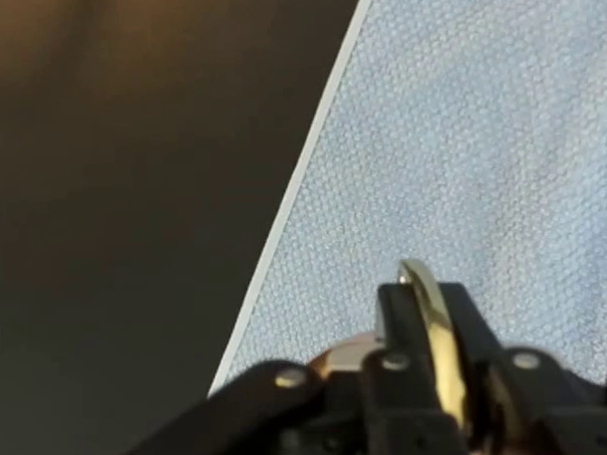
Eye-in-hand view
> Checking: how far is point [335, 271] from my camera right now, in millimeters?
Around 381 mm
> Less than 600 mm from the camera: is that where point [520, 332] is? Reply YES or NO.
YES
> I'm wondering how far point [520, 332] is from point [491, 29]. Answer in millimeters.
Around 141 mm
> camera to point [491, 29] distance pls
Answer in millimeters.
Around 345 mm
